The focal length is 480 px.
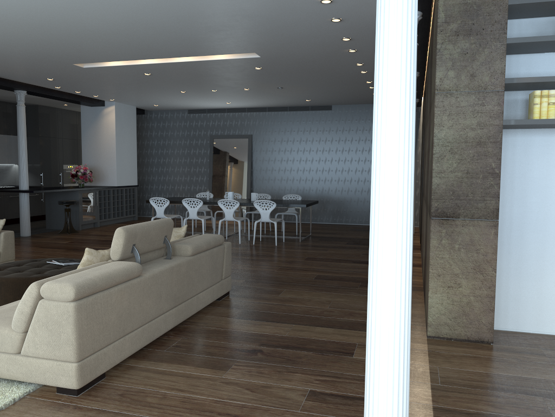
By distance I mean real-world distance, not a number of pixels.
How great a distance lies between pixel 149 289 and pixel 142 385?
792 millimetres

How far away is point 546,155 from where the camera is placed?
158 inches

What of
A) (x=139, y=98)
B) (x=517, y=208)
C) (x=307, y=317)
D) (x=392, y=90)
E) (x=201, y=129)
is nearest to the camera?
(x=392, y=90)

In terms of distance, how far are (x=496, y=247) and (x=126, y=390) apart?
2910 mm

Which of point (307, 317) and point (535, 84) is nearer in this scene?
point (535, 84)

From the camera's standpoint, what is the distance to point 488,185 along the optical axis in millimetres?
3777

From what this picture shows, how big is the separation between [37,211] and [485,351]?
38.5 feet

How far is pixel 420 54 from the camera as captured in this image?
6.26 metres

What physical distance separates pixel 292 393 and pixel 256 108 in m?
10.5

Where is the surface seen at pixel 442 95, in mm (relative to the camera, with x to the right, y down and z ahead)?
(1310, -897, 3816)

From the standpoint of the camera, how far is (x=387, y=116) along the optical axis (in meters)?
1.88

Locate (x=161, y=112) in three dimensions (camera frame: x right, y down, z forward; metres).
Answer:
(-3.25, -2.67, 13.42)

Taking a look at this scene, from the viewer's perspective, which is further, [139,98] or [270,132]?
[270,132]

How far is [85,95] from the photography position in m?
10.8

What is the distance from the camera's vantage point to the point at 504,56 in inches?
145

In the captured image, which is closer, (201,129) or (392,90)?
(392,90)

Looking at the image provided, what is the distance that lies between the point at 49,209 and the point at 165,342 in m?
8.28

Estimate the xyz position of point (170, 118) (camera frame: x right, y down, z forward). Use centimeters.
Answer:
(-296, -249, 1335)

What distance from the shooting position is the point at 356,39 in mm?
5982

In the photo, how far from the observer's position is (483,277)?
384cm

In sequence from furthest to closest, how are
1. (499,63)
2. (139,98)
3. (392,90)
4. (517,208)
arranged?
(139,98)
(517,208)
(499,63)
(392,90)

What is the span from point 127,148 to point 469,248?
1018 centimetres

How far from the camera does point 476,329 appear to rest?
388cm
